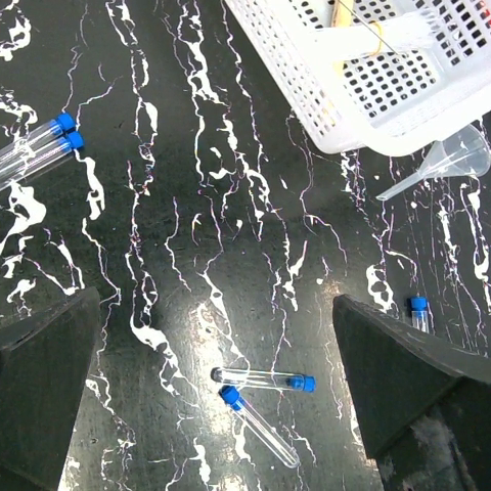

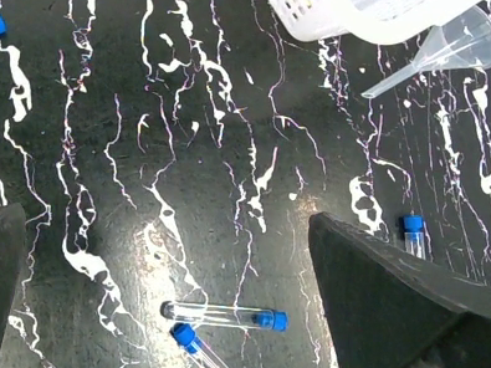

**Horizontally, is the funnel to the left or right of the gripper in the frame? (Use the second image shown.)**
right

